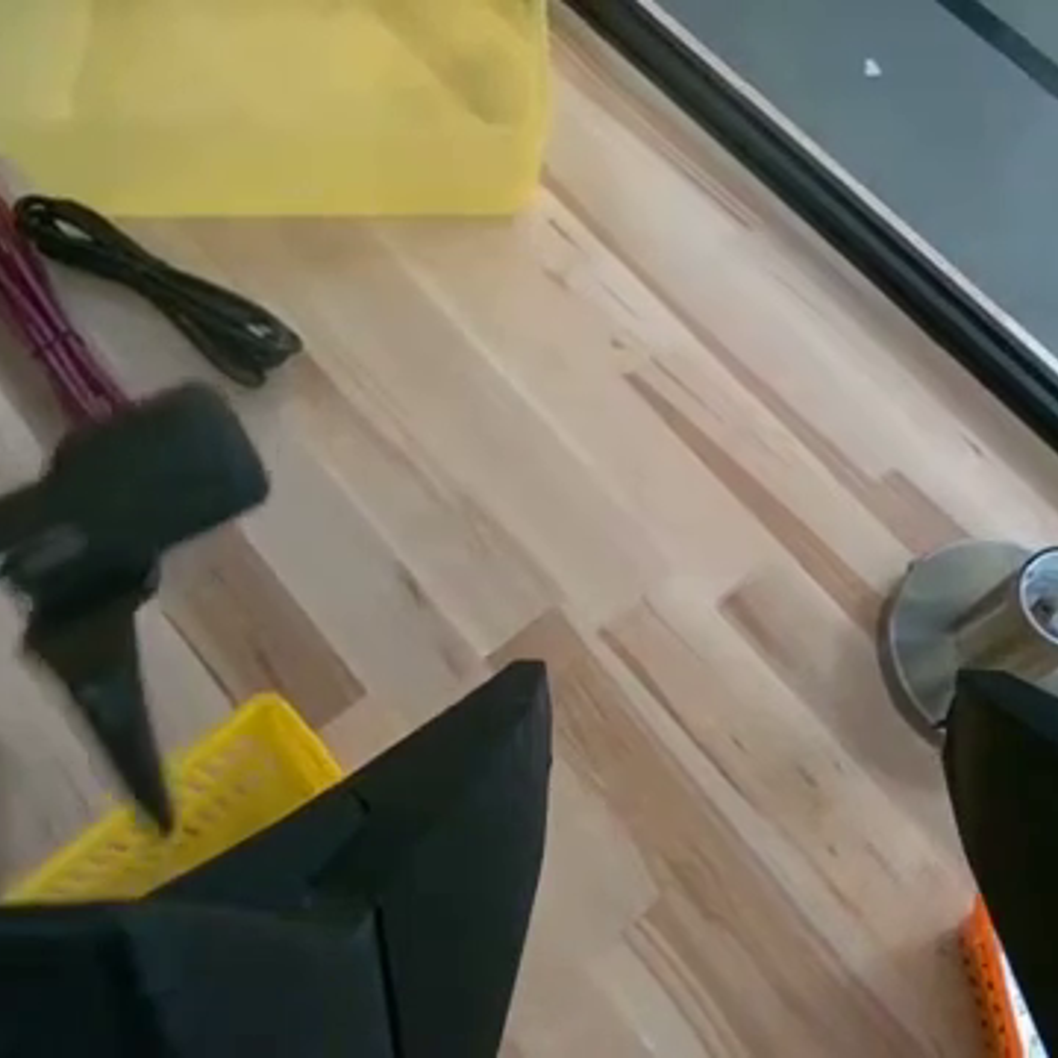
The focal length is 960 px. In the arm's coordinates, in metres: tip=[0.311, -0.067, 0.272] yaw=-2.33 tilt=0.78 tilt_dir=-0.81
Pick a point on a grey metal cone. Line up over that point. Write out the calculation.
Grey metal cone: pixel (1006, 624)
Going straight down, the gripper lands at: (652, 884)
Offset right in the image: about 0.135 m
Offset up in the image: about 0.093 m
Image right, in the arm's axes = (cos(yaw), sin(yaw)) = (cos(-2.33), sin(-2.33)) = (-0.688, -0.725)
Image up, in the arm's axes = (-sin(yaw), cos(yaw)) = (0.725, -0.688)
Move = offset right * image right + offset up * image up = 0.135 * (-0.688, -0.725) + 0.093 * (0.725, -0.688) = (-0.025, -0.162) m
Target = tip + move = (0.311, -0.067) + (-0.025, -0.162) = (0.286, -0.229) m
Length of the move = sqrt((-0.025)^2 + (-0.162)^2) = 0.164 m
Lined up already (within 0.02 m)? 0.164 >= 0.02, so no
